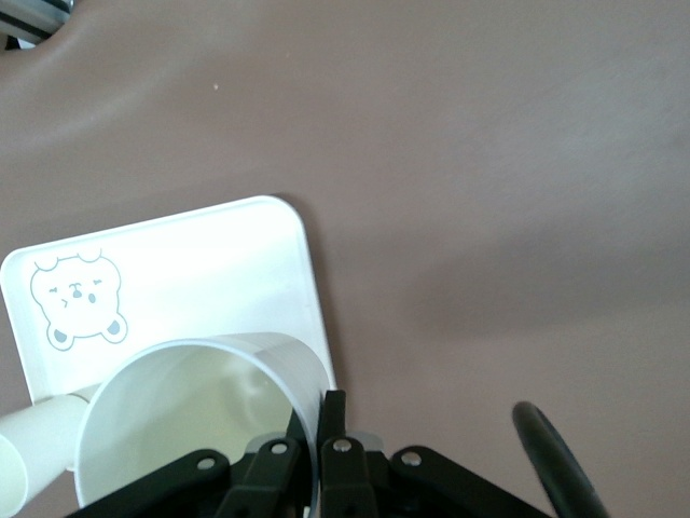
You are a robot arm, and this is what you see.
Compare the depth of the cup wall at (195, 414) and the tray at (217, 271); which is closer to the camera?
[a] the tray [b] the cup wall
b
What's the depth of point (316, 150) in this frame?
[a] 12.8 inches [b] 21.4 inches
a
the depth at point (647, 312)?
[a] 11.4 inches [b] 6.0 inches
a
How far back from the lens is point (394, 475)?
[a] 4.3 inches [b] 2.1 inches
a
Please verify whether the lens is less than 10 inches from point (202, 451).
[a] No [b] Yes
b
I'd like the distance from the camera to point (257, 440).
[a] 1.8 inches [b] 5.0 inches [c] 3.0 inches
b
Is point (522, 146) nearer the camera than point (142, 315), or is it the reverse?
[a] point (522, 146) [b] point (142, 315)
a
